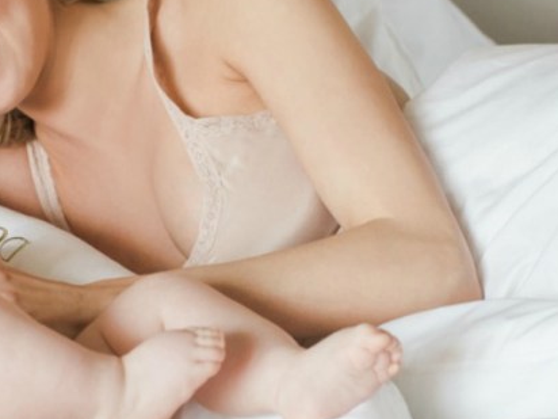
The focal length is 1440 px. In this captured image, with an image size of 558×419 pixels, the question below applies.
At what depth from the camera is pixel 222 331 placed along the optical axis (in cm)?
122

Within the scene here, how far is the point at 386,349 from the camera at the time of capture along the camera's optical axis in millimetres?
1107

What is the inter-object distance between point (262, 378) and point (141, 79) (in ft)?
1.81

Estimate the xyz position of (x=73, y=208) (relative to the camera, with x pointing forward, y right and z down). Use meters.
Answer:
(1.77, -0.26, 0.00)

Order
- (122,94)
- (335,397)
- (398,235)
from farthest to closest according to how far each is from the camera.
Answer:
(122,94) > (398,235) > (335,397)

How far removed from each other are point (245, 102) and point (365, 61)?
156mm

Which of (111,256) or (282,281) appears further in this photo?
(111,256)

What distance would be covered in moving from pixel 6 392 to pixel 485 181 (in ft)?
2.03

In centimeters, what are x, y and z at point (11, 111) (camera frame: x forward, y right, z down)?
(178, -33, -12)

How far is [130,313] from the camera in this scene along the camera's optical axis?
126 centimetres

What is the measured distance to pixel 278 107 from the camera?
1475 millimetres

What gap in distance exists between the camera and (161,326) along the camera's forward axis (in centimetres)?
126

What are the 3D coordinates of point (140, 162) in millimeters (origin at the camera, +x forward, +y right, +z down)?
(1676, -163, -55)

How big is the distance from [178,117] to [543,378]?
1.80 ft

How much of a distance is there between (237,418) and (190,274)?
0.74 feet

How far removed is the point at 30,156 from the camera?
1.81m

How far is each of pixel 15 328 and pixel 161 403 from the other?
0.13 metres

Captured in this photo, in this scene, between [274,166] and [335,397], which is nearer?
[335,397]

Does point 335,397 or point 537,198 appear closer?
point 335,397

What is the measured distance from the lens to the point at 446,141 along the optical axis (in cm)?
158

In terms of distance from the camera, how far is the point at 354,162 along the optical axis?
1.44 meters

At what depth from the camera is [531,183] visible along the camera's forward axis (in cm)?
147

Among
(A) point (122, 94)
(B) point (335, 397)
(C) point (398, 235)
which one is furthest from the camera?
(A) point (122, 94)
